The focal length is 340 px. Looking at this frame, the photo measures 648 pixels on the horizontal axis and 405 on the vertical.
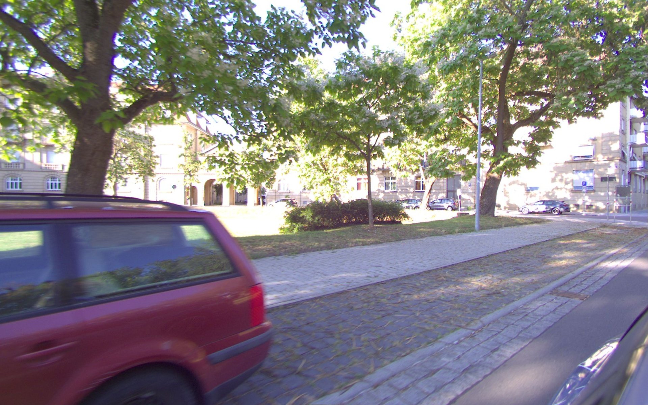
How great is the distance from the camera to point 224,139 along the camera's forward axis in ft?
33.2

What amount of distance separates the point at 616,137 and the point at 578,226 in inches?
1092

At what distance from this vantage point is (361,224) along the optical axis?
12796 mm

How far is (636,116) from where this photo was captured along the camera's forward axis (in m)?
38.6

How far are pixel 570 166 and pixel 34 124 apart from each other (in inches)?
1800

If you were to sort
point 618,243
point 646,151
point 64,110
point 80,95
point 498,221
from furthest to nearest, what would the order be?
point 646,151 > point 498,221 > point 618,243 > point 64,110 > point 80,95

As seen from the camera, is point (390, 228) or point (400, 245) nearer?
point (400, 245)

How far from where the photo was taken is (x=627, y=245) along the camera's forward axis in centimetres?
1071

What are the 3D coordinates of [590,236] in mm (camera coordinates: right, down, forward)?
(10260, 1370, 12694)

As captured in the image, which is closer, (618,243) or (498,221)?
(618,243)

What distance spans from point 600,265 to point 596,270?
774mm

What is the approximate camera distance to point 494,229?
1413 centimetres

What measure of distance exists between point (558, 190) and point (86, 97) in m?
44.9

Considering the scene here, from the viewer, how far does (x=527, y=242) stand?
10596 millimetres

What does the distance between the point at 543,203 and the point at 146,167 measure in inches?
1968

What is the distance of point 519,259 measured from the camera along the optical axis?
815 cm

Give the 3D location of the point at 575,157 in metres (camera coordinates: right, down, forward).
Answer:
(28.24, -4.40, 36.96)

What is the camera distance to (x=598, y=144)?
35.5 m

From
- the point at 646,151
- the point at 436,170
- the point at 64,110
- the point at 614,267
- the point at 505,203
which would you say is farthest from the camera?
the point at 646,151

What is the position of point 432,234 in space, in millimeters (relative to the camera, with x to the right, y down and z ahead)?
(4003, 1231, 11927)

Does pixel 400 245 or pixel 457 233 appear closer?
pixel 400 245

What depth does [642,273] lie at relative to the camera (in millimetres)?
6808

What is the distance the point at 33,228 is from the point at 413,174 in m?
49.3
